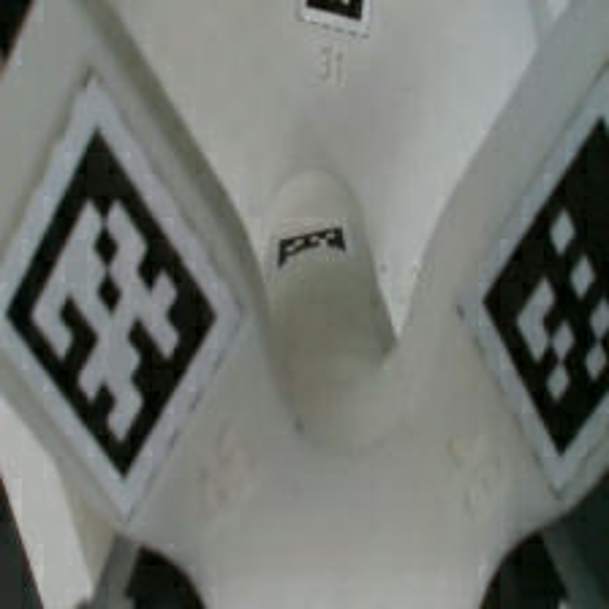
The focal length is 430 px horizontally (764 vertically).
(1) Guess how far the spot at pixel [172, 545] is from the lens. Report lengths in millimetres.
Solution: 64
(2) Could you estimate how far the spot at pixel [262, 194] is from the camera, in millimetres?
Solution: 164
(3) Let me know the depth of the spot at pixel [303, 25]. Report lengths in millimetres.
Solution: 153
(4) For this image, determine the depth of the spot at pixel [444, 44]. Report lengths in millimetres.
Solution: 157
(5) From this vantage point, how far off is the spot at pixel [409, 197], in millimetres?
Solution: 168
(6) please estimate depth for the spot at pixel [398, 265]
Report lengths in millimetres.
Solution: 173
